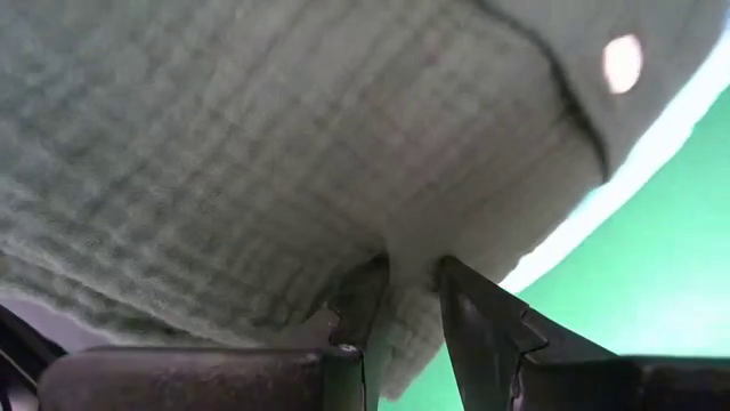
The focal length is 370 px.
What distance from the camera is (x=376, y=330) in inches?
2.93

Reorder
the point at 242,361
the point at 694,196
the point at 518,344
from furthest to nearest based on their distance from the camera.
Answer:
the point at 694,196 > the point at 518,344 > the point at 242,361

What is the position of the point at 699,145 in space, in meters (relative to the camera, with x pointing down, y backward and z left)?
(-0.026, -0.148, -0.134)

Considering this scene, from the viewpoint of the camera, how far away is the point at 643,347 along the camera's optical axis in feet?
0.527

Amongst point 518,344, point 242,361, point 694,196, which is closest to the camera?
point 242,361

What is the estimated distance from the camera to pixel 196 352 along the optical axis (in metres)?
0.035

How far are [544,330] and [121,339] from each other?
9.9 centimetres

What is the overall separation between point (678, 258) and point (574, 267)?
0.142 feet

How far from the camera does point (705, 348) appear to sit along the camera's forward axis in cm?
15.9

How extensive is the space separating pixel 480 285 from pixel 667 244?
124 millimetres

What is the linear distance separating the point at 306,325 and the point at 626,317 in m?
0.158

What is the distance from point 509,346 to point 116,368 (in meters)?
0.054

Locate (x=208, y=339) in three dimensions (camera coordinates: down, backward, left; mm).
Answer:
(34, -96, 42)

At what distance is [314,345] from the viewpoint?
58 millimetres

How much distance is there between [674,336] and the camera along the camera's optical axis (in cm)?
15.9

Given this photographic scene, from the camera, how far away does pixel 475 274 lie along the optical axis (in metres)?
0.090

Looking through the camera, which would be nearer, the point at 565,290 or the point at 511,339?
the point at 511,339

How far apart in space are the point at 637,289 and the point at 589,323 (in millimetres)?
25

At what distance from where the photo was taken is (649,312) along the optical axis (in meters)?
0.159

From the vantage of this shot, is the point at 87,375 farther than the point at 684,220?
No

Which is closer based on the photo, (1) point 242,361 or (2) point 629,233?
(1) point 242,361

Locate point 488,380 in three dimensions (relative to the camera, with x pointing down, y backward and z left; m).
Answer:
(0.032, -0.068, -0.022)

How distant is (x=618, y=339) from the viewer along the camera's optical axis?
161 millimetres
